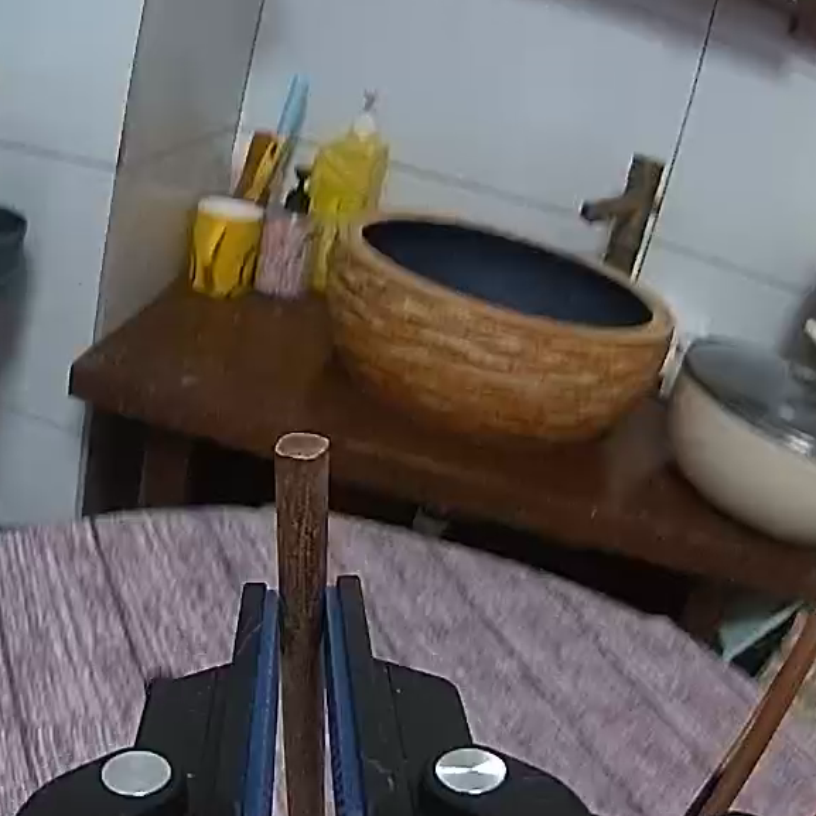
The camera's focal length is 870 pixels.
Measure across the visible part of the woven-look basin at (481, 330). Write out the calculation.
Actual span: about 34.0 cm
Edges: (328, 281), (650, 388)
Span in pixels = sqrt((650 - 328)^2 + (388 - 281)^2) = 339 px
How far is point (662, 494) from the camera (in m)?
0.810
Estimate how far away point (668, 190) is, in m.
1.067
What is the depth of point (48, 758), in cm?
39.7
